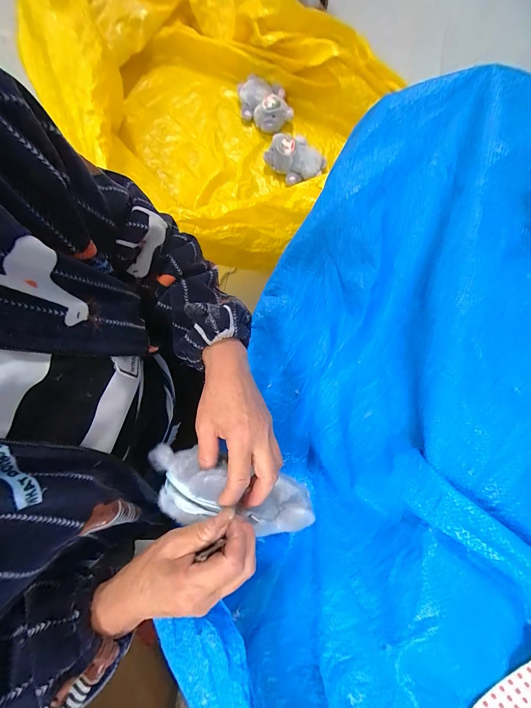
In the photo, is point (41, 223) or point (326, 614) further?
point (326, 614)

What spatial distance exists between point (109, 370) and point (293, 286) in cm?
30.8

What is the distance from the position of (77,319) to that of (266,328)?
285 millimetres

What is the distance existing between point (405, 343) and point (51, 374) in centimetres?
39.0

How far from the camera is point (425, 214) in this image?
16.45 inches

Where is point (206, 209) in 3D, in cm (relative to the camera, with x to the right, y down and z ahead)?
(-13.1, -32.1, 61.9)

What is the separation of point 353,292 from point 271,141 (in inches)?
28.35

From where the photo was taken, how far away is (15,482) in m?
0.182

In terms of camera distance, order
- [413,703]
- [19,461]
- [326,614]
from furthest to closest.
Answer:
[326,614] > [413,703] > [19,461]

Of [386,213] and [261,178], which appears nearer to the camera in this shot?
[386,213]

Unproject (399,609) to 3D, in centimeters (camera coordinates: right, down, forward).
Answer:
(12.1, 23.0, 25.1)

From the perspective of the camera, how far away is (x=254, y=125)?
2.914ft

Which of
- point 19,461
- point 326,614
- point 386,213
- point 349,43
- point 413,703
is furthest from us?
point 349,43

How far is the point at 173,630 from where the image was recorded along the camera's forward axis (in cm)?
32.7

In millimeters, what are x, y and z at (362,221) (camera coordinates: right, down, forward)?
(145, -198, 416)

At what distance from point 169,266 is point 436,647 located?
42.3cm

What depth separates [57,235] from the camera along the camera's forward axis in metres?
0.207

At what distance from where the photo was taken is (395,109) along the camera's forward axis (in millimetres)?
418

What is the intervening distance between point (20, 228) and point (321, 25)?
1133 mm

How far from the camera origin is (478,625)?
0.770ft

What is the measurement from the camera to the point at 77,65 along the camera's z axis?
601mm

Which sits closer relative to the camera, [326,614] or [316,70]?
[326,614]

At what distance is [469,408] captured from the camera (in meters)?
0.283
